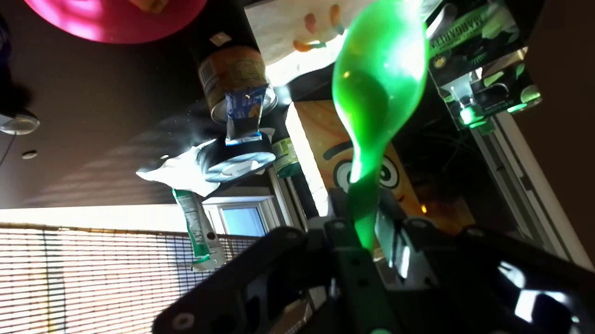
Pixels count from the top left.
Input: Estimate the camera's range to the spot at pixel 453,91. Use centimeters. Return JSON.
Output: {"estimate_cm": 46.6}
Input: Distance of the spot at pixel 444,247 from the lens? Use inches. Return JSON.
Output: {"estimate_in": 4.2}
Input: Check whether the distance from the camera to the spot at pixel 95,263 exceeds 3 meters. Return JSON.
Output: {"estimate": false}
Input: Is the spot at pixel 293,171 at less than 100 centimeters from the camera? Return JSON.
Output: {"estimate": true}
